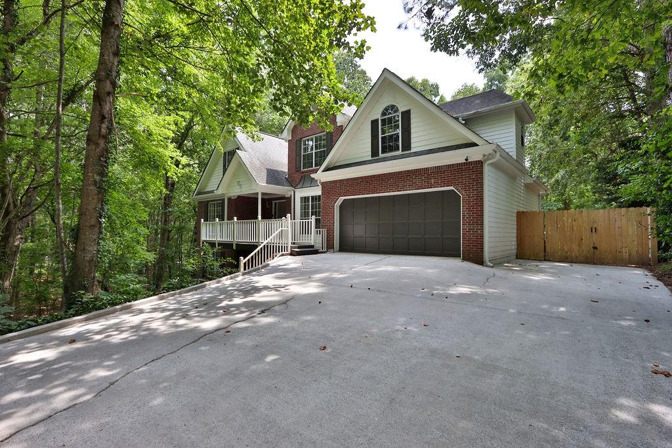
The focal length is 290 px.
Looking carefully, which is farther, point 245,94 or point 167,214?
point 167,214

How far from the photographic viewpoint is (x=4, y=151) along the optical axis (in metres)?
6.45

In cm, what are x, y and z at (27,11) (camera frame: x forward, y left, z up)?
(770, 810, 559)

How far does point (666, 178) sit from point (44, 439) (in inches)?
375

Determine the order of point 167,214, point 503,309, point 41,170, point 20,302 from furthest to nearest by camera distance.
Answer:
point 167,214 > point 20,302 > point 41,170 > point 503,309

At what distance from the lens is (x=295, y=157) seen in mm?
15578

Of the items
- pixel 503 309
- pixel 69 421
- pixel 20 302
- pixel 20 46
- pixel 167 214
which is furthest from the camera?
pixel 167 214

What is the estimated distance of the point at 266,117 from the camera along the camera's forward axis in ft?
82.7

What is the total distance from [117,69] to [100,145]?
5.27ft

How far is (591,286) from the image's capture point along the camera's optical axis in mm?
6145

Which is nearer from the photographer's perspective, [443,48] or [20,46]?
[20,46]

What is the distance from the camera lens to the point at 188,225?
77.0 ft

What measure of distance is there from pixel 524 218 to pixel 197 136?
17007 mm

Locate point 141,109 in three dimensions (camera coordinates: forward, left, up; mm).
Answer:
(9711, 6447, 3784)

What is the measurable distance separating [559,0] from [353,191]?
751 cm

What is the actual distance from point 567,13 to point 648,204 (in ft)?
27.3

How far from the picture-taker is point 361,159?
11.6 meters

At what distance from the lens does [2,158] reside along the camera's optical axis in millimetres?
6559

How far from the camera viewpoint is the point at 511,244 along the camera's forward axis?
10961mm

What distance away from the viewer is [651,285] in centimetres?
630

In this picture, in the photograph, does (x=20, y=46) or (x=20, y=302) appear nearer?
(x=20, y=46)

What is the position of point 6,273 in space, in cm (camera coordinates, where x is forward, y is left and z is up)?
(878, 988, -147)

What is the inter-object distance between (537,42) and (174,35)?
33.8 feet
